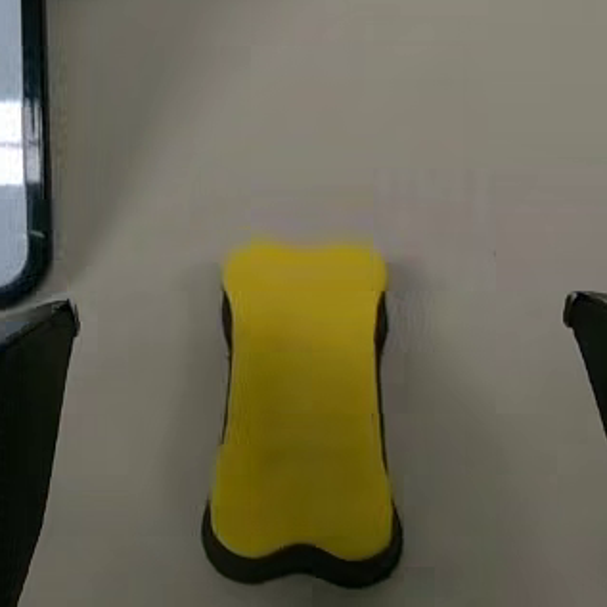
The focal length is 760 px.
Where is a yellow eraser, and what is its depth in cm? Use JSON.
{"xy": [299, 500], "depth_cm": 13.9}
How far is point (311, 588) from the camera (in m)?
0.147
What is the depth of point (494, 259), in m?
0.190
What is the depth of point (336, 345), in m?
0.157
